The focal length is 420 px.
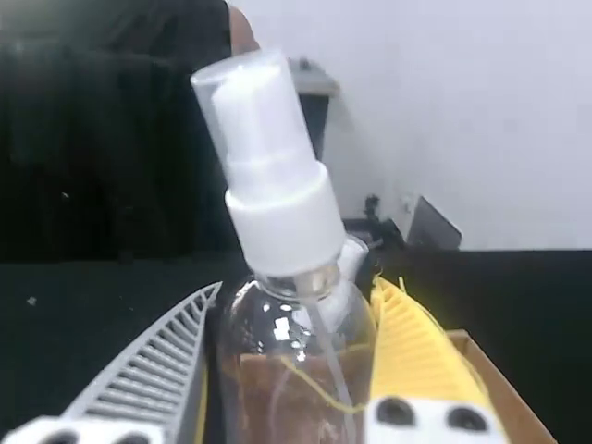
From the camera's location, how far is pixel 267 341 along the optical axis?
0.100 metres

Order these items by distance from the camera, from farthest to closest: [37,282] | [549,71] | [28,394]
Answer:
[549,71], [37,282], [28,394]

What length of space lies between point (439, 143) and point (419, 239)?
315 mm

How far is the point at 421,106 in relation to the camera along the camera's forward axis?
4.282ft

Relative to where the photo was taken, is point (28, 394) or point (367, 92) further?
point (367, 92)

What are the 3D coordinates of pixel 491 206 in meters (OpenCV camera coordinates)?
(0.489, -0.025, 1.000)

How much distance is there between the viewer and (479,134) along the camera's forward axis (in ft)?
3.398

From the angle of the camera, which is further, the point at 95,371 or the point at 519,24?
the point at 519,24

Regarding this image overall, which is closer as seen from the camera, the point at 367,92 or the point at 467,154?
the point at 467,154

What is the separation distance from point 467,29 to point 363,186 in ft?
2.279

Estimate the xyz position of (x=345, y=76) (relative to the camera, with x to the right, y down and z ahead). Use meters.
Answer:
(0.220, -0.515, 1.540)

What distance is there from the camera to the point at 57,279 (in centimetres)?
38.8

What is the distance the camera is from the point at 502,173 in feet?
3.146

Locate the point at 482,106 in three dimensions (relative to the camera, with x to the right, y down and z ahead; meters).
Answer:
(0.476, -0.267, 1.021)

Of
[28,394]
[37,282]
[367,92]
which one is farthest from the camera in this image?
[367,92]

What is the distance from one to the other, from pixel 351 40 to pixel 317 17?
0.153m

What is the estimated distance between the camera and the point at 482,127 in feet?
3.355

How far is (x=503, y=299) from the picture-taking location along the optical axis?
16.28 inches

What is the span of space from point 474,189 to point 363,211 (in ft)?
2.155

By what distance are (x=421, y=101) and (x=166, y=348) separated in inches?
52.93

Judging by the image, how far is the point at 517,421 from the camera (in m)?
0.247

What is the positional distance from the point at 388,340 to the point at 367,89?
1.519m

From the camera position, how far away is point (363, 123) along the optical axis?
1558 millimetres
